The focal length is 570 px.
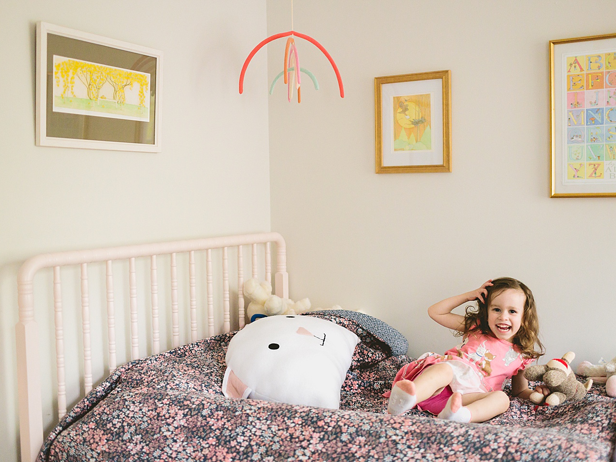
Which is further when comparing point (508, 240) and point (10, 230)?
point (508, 240)

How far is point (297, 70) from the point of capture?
2063mm

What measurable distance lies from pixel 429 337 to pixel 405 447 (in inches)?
43.1

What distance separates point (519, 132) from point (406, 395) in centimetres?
112

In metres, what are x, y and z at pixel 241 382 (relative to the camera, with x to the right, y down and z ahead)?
(-0.20, 0.46, 1.72)

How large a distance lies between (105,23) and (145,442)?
50.6 inches

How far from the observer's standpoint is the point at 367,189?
7.79ft

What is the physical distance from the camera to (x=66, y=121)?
1705 millimetres

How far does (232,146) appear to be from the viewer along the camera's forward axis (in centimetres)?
237

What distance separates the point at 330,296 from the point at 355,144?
0.67 meters

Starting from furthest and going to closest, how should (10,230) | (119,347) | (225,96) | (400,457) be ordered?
(225,96), (119,347), (10,230), (400,457)

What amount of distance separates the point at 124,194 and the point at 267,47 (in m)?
1.04

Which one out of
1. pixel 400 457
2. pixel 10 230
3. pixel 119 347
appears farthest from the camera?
pixel 119 347

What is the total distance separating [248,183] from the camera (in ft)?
8.13

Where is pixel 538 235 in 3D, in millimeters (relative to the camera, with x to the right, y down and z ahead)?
(840, 17, 2057)

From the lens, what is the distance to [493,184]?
6.97 feet

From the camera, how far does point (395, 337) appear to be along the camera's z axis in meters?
2.13

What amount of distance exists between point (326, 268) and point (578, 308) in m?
1.02

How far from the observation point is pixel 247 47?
2.45 m

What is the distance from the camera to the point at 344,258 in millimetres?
2451

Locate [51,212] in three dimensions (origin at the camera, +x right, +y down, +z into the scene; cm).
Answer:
(-76, -5, 169)

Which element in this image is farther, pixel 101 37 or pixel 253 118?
pixel 253 118

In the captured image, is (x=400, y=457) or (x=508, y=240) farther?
(x=508, y=240)
